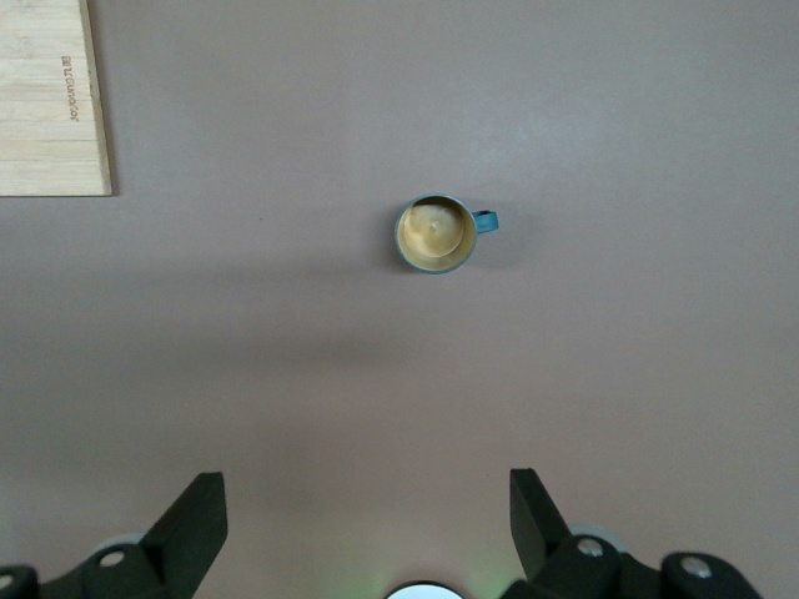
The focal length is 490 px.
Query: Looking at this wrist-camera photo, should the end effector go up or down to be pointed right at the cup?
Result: up
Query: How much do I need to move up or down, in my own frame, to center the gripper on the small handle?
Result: 10.5 centimetres up
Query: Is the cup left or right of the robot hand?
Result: right
